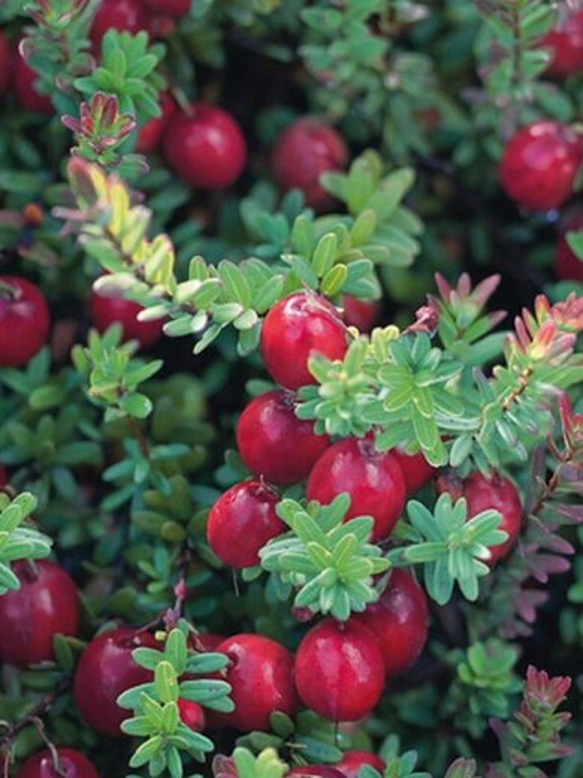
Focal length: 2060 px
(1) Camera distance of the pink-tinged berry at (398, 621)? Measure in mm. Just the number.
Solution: 329
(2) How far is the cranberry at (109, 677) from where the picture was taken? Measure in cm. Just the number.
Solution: 33.9
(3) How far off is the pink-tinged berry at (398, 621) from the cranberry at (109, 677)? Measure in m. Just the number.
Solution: 0.049
